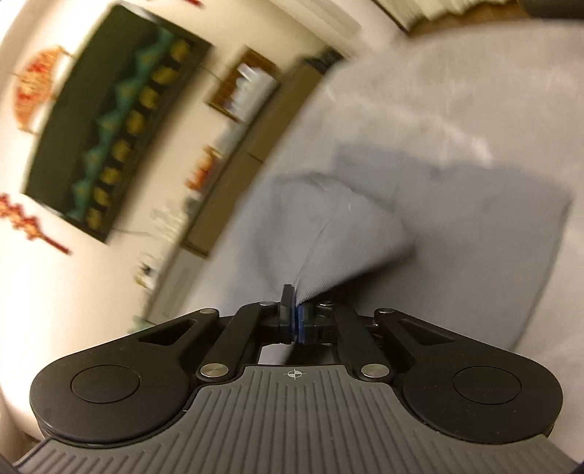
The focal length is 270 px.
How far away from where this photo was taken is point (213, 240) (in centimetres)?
144.6

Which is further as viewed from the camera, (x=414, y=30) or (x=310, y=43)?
(x=310, y=43)

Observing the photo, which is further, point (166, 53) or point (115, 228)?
point (115, 228)

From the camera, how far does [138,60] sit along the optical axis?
46.78 inches

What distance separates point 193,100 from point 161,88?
0.240 meters

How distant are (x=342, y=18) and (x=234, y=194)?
123.4 centimetres

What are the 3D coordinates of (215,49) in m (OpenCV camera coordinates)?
(-0.533, -1.197, 1.402)

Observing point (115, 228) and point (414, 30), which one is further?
point (115, 228)

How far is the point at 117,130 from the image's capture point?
1.301 m

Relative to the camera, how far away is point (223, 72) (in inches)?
58.25

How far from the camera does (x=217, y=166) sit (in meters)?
1.352

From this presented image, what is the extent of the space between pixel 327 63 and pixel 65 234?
2203 millimetres

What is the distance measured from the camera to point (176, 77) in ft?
4.326

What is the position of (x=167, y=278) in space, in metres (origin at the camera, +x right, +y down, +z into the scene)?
(-0.772, 0.265, 1.460)

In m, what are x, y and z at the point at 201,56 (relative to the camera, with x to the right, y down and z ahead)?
(-0.589, -1.085, 1.320)

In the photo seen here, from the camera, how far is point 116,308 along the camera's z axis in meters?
1.767

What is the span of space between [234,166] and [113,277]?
1.307 m

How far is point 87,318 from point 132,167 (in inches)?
55.14

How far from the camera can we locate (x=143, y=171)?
60.37 inches

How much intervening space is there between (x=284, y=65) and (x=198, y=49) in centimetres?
58.8

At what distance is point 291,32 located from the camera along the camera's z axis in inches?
58.96
